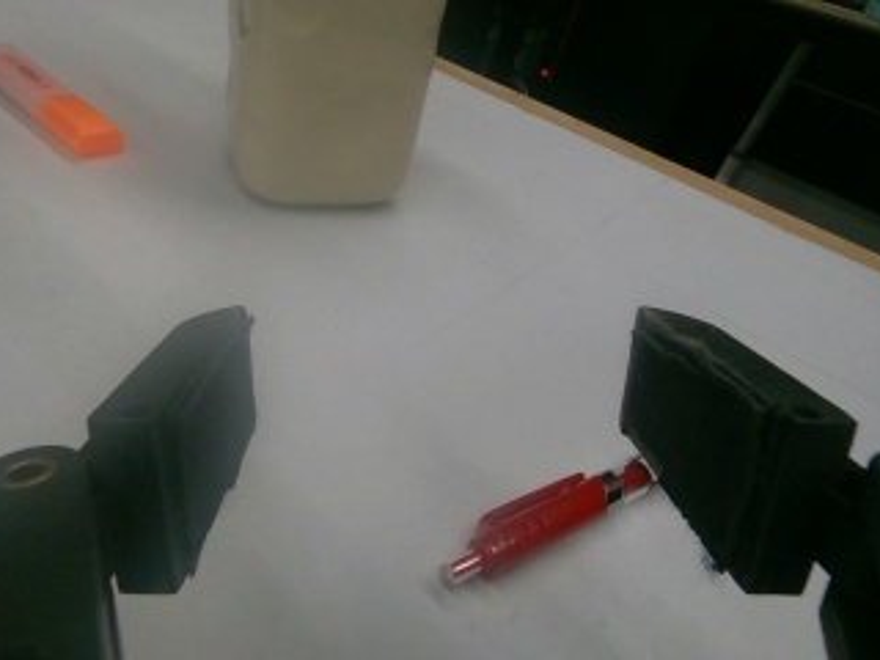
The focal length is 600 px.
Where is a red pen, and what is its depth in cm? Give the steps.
Location: (537, 518)
Endpoints: (529, 493), (556, 541)
Apparent span = √((556 - 529)² + (541 - 493)²) = 55 px
Physical span ≈ 1.5 cm
Distance from the camera = focal length × physical span / apparent span = 600 × 1.5 / 55 = 16.4 cm
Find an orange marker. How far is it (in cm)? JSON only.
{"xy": [64, 114], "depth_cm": 28.2}
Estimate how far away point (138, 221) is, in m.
0.249
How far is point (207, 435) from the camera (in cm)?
7.8
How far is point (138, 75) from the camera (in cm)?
37.0
